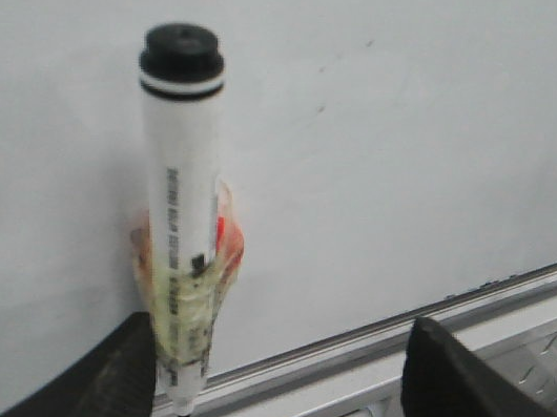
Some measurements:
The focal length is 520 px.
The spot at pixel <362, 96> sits 0.142 meters from the camera.
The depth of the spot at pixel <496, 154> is 0.184 meters.
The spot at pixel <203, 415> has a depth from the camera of 0.248 meters.
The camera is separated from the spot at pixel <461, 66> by 0.150 meters.
